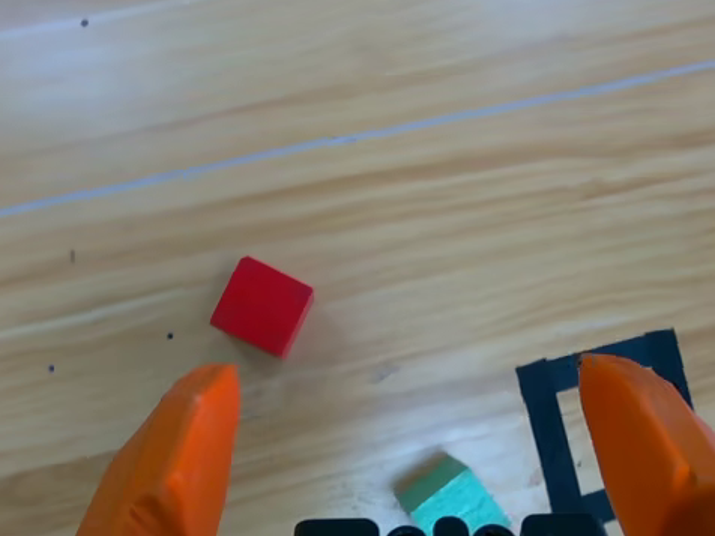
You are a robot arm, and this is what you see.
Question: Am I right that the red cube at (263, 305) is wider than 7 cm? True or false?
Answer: False

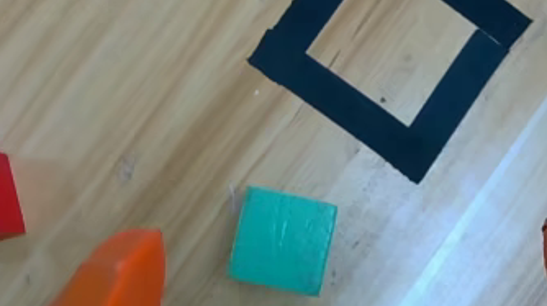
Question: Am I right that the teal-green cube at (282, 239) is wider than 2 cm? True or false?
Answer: True

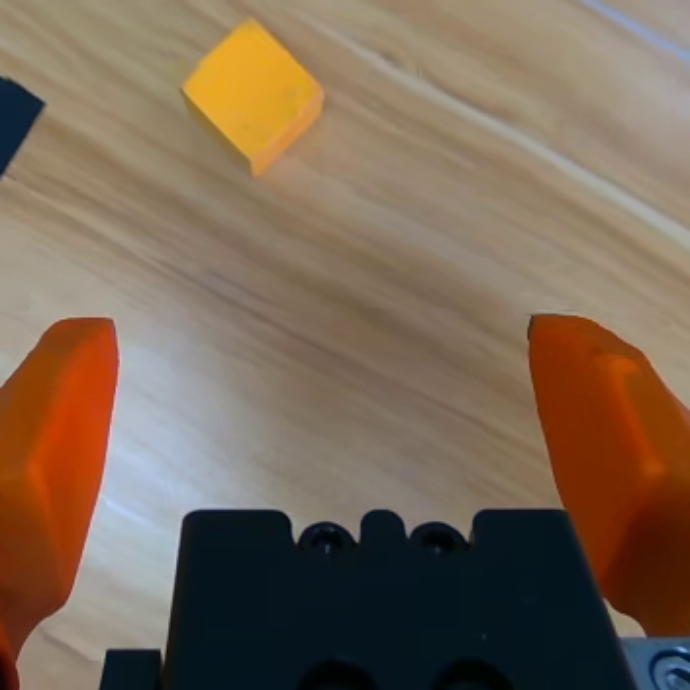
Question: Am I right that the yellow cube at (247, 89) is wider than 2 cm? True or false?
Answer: True

